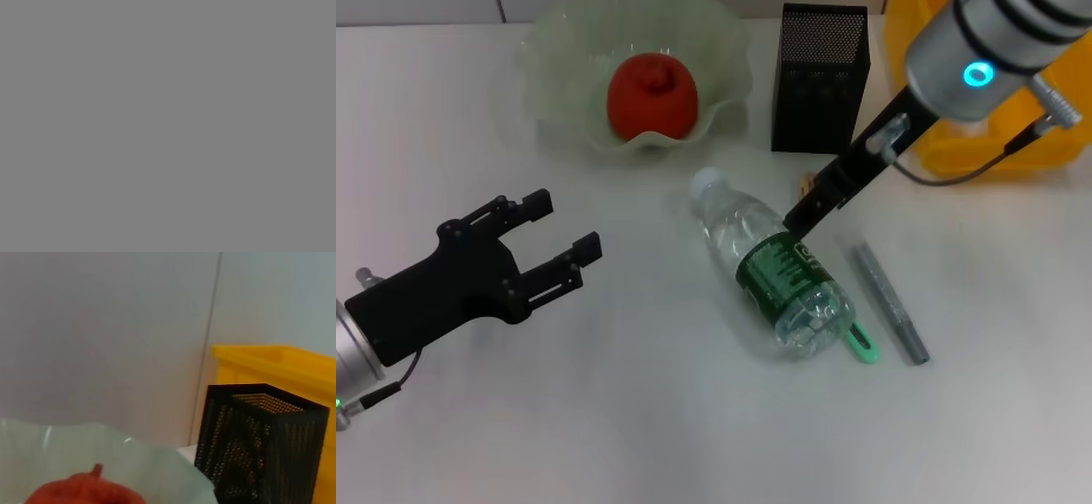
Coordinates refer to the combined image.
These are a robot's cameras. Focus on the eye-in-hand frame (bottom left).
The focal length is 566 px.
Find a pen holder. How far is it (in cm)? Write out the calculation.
Position in the image: (258, 474)
Edges: (195, 454), (317, 477)
Apparent size = √((317 - 195)² + (477 - 454)²) = 124 px
Actual size ≈ 9.7 cm
Distance from the camera = focal length · actual size / apparent size = 566 · 9.7 / 124 = 44.3 cm
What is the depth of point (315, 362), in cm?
66.3
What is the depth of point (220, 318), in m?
0.624
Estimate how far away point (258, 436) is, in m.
0.407
